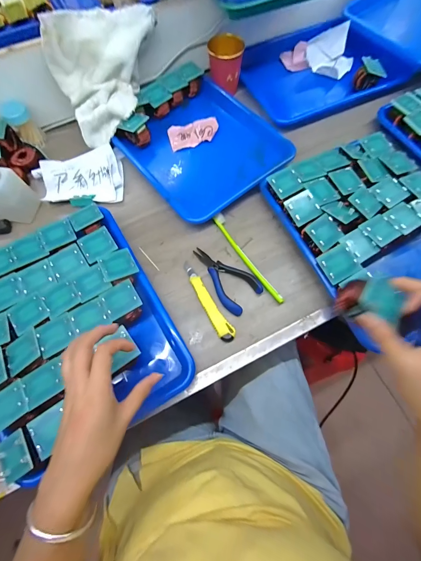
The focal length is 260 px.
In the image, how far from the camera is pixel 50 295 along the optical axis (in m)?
0.370

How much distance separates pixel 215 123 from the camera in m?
0.540

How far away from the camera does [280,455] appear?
407mm

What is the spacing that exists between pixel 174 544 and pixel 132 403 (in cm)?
12.7

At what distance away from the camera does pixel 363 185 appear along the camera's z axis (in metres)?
0.420

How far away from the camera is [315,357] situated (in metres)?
0.679

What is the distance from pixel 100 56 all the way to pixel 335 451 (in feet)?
4.159

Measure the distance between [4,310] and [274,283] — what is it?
0.394 meters

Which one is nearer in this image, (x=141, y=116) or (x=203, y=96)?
(x=141, y=116)

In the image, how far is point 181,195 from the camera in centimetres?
48.4

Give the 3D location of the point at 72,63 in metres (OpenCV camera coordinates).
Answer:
(-0.243, -0.383, 0.460)

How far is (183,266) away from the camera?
16.88 inches

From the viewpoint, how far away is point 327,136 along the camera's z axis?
55.1 cm

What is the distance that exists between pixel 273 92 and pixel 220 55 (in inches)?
5.45

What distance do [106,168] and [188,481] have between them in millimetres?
509

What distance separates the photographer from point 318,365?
67.0 centimetres

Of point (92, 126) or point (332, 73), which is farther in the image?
point (332, 73)

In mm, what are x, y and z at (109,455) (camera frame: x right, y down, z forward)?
(-92, 159, 237)

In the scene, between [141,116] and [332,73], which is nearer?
[141,116]

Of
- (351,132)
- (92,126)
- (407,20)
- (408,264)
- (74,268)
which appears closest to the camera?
(74,268)

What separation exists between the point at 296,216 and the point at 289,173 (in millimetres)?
84

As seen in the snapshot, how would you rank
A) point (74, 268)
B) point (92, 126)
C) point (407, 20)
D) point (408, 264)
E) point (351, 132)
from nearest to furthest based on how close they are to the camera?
point (74, 268), point (408, 264), point (92, 126), point (351, 132), point (407, 20)

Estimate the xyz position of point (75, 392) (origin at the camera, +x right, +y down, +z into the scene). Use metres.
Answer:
(-0.125, 0.103, 0.243)
